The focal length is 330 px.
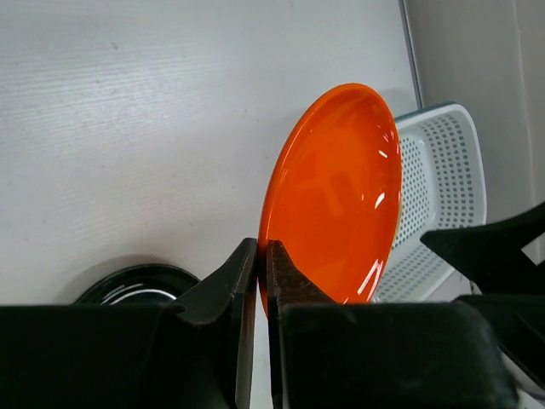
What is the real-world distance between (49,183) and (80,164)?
0.03 m

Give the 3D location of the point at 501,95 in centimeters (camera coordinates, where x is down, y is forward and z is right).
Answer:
(-20.1, 57.9, 39.8)

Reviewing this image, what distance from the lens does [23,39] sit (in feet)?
0.84

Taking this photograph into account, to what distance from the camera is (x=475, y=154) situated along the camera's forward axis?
1.843ft

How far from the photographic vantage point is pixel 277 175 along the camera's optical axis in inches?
5.51

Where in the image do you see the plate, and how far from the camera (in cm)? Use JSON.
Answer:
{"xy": [336, 192], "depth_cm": 19.1}

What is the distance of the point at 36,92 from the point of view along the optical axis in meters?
0.26

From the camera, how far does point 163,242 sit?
325 mm

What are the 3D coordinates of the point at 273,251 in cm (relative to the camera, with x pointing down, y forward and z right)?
(1.6, 12.4, 0.0)

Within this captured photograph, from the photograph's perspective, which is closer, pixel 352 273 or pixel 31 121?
pixel 352 273

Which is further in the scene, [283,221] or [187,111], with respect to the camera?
[187,111]

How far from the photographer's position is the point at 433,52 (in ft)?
2.08

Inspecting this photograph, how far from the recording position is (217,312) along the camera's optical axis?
7.0cm

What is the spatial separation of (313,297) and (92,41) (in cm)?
31.2

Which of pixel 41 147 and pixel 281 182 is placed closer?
pixel 281 182

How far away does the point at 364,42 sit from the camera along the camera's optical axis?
516 mm

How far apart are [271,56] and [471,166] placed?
40.1 cm

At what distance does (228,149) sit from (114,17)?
0.16 m
